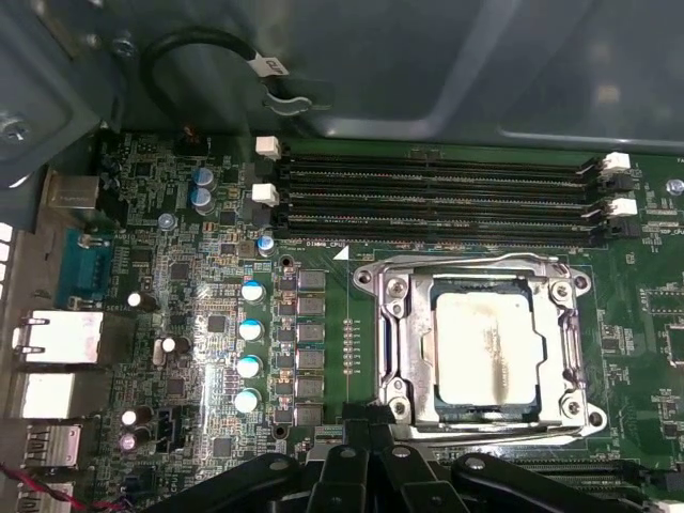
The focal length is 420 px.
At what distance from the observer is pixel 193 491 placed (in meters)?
0.092

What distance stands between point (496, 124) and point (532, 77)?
0.031 m

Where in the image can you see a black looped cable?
(191, 36)

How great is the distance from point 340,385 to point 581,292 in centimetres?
11.3

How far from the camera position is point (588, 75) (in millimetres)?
151

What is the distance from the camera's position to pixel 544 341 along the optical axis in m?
0.171

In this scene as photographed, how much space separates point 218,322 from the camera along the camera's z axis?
170 millimetres

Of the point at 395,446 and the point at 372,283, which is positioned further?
the point at 372,283

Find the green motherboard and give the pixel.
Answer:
(215,311)

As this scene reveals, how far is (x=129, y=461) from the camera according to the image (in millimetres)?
156

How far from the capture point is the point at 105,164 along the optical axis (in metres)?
0.178

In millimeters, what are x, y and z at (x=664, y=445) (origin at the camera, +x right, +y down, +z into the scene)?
(133, 76, 172)

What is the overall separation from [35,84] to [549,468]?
0.702ft

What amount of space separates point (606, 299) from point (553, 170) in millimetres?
62

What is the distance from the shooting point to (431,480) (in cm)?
10.0

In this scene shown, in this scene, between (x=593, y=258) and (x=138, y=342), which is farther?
(x=593, y=258)

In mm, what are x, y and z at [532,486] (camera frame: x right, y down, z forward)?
(45, 53, 99)

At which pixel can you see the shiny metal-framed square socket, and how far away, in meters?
(478, 342), 0.168 meters

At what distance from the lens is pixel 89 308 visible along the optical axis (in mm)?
165

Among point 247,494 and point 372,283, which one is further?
point 372,283
